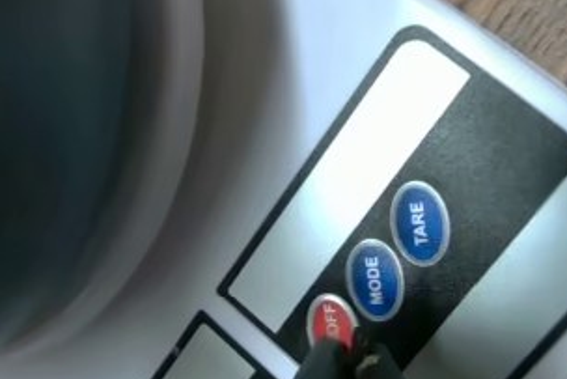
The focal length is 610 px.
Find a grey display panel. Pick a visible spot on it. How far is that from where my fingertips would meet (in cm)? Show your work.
Where the fingertips would meet: at (352, 371), depth ≈ 9.5 cm
Grey display panel: at (340, 174), depth ≈ 11.7 cm
Forward = object depth − fingertip depth = 11.7 − 9.5 = 2.2 cm
Right of the fingertips ≈ -0.3 cm
Down from the fingertips ≈ -3.0 cm
Straight-line distance = √(forward² + right² + down²) = √(2.2² + (-0.3)² + (-3.0)²) = 3.7 cm
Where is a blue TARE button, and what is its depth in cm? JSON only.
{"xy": [416, 223], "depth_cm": 11.2}
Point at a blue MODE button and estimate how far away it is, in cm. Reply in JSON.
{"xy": [372, 279], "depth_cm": 11.6}
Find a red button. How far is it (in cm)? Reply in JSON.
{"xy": [331, 318], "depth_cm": 11.9}
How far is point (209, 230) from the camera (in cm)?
12.7
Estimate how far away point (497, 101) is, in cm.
10.6
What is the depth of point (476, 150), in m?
0.108
